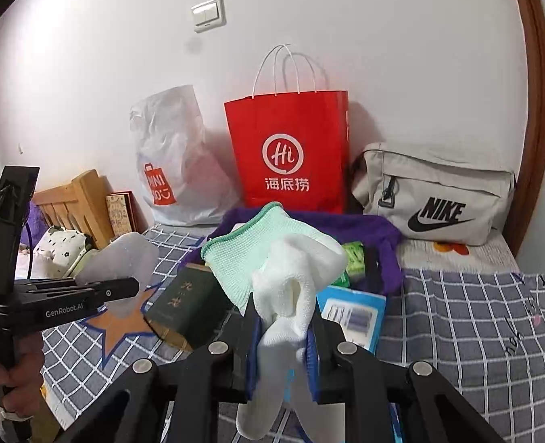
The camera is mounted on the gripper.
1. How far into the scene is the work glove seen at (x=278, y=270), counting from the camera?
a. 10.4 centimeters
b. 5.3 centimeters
a.
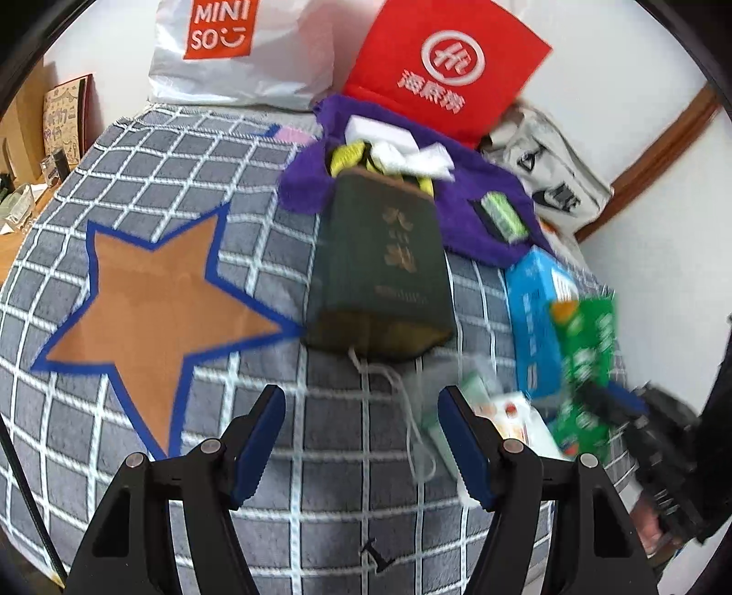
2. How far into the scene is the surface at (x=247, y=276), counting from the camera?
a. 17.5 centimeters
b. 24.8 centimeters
a.
